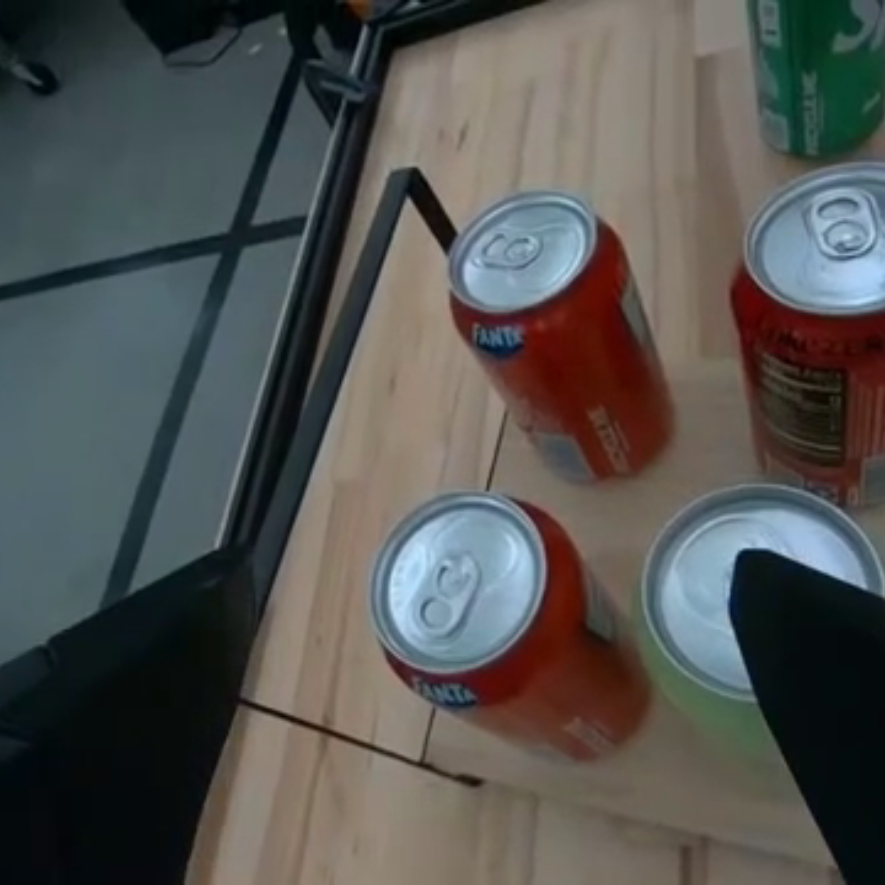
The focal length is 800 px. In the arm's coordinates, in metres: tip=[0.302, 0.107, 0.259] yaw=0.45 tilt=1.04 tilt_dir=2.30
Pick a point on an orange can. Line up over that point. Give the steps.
Orange can: pixel (492, 615)
Spot straight below the gripper: (738, 848)
Gap right in the picture ≈ -0.037 m
Gap up in the picture ≈ 0.041 m
Picture right, in the arm's axes = (cos(yaw), sin(yaw)) = (cos(0.45), sin(0.45)) = (0.900, 0.435)
Picture up, in the arm's axes = (-sin(yaw), cos(yaw)) = (-0.435, 0.900)
Move = gap right * picture right + gap up * picture up = -0.037 * (0.900, 0.435) + 0.041 * (-0.435, 0.900) = (-0.051, 0.021) m
Target = tip + move = (0.302, 0.107) + (-0.051, 0.021) = (0.251, 0.128) m
Distance to move = sqrt((-0.051)^2 + 0.021^2) = 0.055 m
Already lined up (within 0.02 m)? 0.055 >= 0.02, so no
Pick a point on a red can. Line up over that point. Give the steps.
Red can: pixel (549, 310)
Spot straight below the gripper: (738, 848)
Gap right in the picture ≈ -0.011 m
Gap up in the picture ≈ 0.143 m
Picture right, in the arm's axes = (cos(yaw), sin(yaw)) = (cos(0.45), sin(0.45)) = (0.900, 0.435)
Picture up, in the arm's axes = (-sin(yaw), cos(yaw)) = (-0.435, 0.900)
Move = gap right * picture right + gap up * picture up = -0.011 * (0.900, 0.435) + 0.143 * (-0.435, 0.900) = (-0.072, 0.124) m
Target = tip + move = (0.302, 0.107) + (-0.072, 0.124) = (0.230, 0.231) m
Distance to move = sqrt((-0.072)^2 + 0.124^2) = 0.143 m
Already lined up (within 0.02 m)? 0.143 >= 0.02, so no
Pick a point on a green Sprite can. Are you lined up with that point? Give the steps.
Green Sprite can: pixel (746, 517)
Spot straight below the gripper: (738, 848)
Gap right in the picture ≈ 0.032 m
Gap up in the picture ≈ 0.055 m
Picture right, in the arm's axes = (cos(yaw), sin(yaw)) = (cos(0.45), sin(0.45)) = (0.900, 0.435)
Picture up, in the arm's axes = (-sin(yaw), cos(yaw)) = (-0.435, 0.900)
Move = gap right * picture right + gap up * picture up = 0.032 * (0.900, 0.435) + 0.055 * (-0.435, 0.900) = (0.005, 0.063) m
Target = tip + move = (0.302, 0.107) + (0.005, 0.063) = (0.307, 0.170) m
Distance to move = sqrt(0.005^2 + 0.063^2) = 0.063 m
Lined up (within 0.02 m)? 0.063 >= 0.02, so no
